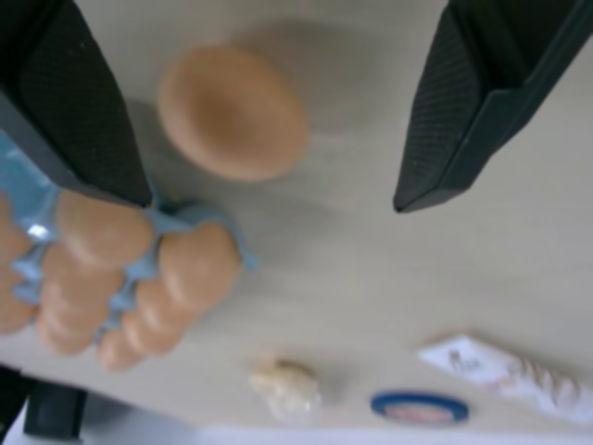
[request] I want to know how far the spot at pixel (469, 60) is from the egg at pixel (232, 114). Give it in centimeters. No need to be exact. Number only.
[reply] 6
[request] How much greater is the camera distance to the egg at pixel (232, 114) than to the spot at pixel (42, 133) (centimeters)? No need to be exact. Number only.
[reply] 4
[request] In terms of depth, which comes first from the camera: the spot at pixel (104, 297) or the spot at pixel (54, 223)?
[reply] spot at pixel (54, 223)
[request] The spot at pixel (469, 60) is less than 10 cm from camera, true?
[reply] yes
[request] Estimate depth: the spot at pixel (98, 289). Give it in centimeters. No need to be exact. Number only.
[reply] 19
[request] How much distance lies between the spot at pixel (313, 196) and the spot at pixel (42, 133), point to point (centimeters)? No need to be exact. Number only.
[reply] 12
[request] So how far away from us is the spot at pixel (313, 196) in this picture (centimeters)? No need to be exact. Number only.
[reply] 17
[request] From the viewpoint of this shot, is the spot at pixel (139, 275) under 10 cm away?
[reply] no
